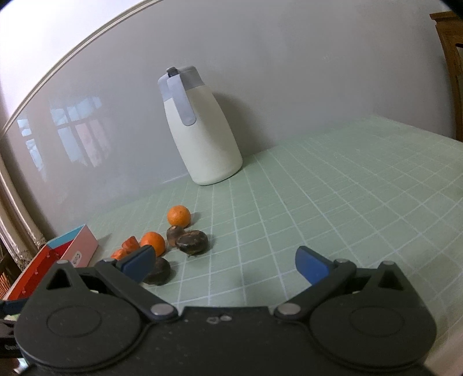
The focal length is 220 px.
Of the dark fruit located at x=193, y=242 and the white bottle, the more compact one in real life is the dark fruit.
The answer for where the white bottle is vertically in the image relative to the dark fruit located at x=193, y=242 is up.
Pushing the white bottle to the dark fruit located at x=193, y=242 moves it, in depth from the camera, closer
